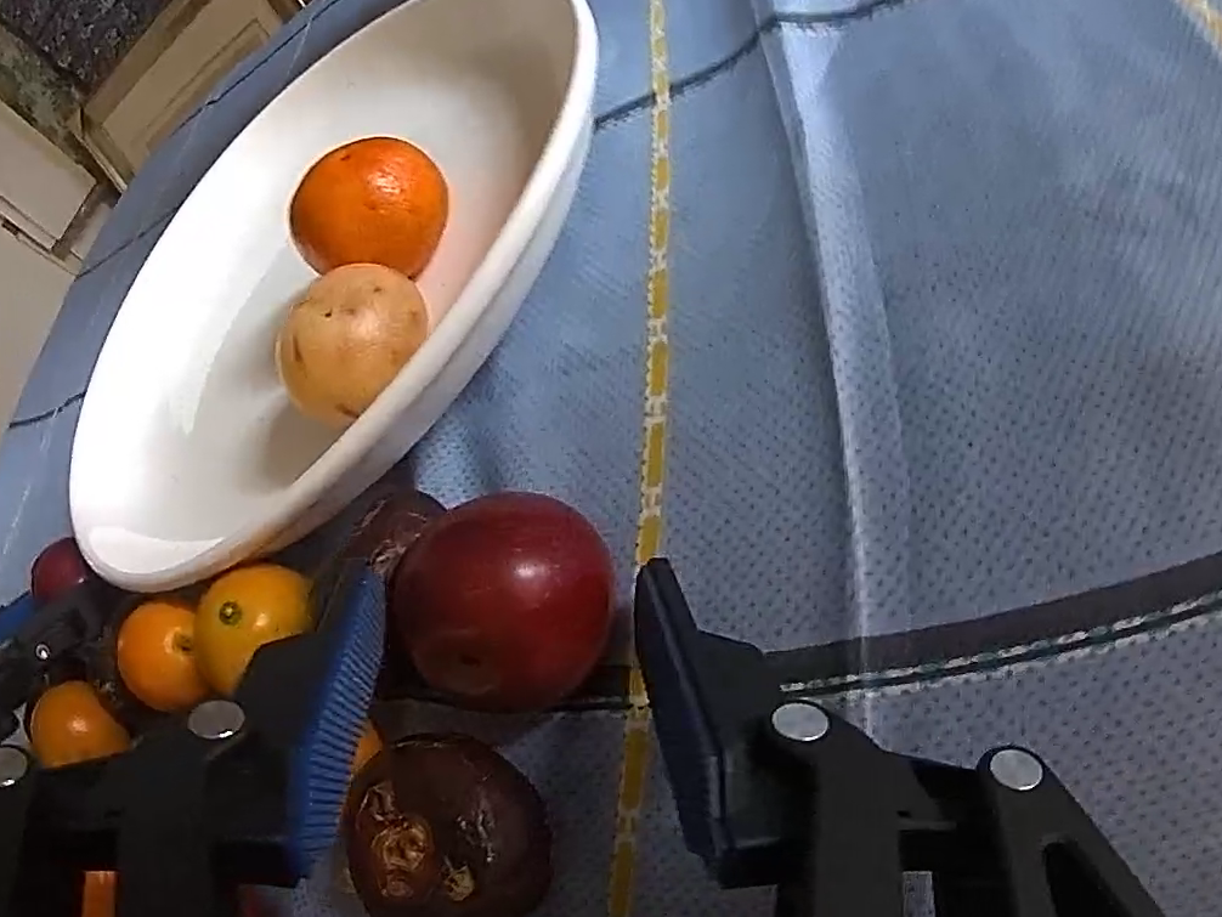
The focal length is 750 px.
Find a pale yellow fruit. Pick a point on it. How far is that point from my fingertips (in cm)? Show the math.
Where the fingertips would meet: pixel (518, 595), depth ≈ 12.9 cm
Pale yellow fruit: pixel (352, 341), depth ≈ 17.6 cm
Forward = object depth - fingertip depth = 17.6 - 12.9 = 4.7 cm
Right of the fingertips ≈ -3.9 cm
Down from the fingertips ≈ -4.8 cm
Total distance = √(forward² + right² + down²) = √(4.7² + (-3.9)² + (-4.8)²) = 7.8 cm
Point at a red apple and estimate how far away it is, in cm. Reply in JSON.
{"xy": [504, 599], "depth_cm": 11.4}
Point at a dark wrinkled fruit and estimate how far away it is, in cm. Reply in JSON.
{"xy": [450, 836], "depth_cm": 10.8}
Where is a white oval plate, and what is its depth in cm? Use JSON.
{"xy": [216, 341], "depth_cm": 30.5}
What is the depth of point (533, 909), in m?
0.107
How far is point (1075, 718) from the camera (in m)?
0.076
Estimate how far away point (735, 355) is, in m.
0.148
